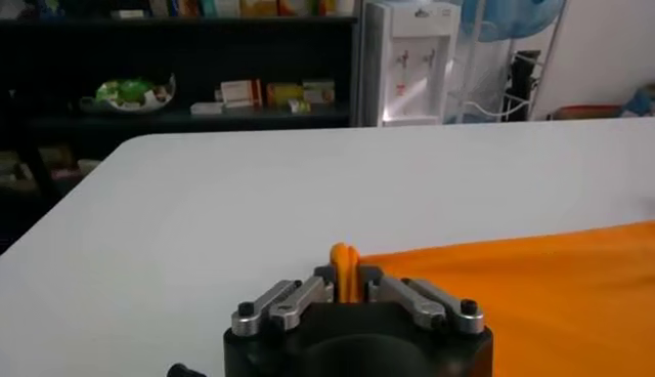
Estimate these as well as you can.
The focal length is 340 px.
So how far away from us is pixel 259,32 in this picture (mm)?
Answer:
Approx. 1482 mm.
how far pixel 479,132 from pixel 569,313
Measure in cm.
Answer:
Approx. 25.1 cm.
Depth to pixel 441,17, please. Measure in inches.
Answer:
Approx. 47.5 in.
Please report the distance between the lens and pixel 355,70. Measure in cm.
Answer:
Approx. 151.4 cm.
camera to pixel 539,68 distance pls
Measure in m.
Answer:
Approx. 1.555 m.
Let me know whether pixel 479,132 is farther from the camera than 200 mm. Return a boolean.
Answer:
True
